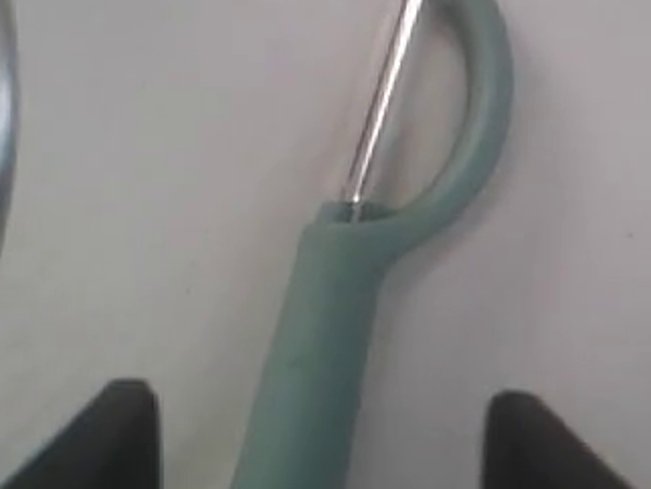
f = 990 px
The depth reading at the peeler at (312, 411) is 17.7 cm.
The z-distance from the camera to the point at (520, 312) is 20.2 cm.
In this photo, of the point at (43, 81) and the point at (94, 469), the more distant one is the point at (43, 81).
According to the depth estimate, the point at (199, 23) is 19.2 cm from the camera.
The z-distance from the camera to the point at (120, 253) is 18.7 cm.
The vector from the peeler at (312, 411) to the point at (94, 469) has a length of 8.0 cm.
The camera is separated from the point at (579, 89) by 20.7 cm.
